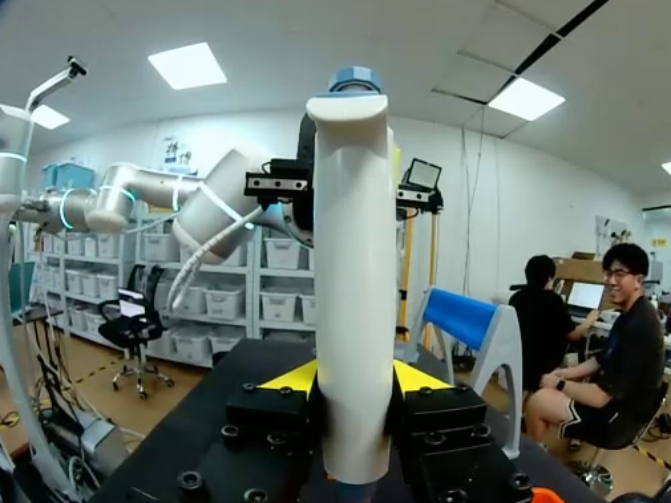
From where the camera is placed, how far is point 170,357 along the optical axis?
208.5 cm

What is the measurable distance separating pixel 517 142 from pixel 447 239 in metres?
1.68

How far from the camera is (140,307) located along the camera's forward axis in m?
1.69

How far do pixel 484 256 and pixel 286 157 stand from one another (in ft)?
7.65

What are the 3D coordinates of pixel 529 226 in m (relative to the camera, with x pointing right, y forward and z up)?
(2.301, 2.762, 0.324)

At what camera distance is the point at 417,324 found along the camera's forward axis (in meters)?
0.58

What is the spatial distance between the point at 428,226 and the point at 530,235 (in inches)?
54.99

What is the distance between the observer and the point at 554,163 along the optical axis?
2.79 m

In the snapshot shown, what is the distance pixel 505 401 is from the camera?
170.2 centimetres

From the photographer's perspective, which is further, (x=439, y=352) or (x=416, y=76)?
(x=439, y=352)

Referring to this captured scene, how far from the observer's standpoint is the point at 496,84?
1.81 m

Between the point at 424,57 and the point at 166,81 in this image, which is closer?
the point at 424,57

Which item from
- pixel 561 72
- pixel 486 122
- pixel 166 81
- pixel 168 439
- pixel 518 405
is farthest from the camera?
pixel 486 122

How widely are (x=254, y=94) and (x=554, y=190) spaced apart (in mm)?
3763

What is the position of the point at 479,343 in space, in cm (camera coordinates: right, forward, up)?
(19.5, 33.4, -12.6)

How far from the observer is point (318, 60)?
189.1 centimetres

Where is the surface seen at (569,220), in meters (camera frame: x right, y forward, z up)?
(3.114, 2.783, 0.448)

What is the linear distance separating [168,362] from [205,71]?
8.717 feet

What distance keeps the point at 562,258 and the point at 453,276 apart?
1502 millimetres

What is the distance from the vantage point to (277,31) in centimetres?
151.3

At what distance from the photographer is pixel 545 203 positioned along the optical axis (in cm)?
277.6

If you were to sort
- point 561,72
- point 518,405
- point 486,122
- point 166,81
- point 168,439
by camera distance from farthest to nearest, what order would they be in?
point 486,122, point 166,81, point 561,72, point 168,439, point 518,405

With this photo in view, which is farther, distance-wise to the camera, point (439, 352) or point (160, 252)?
point (439, 352)
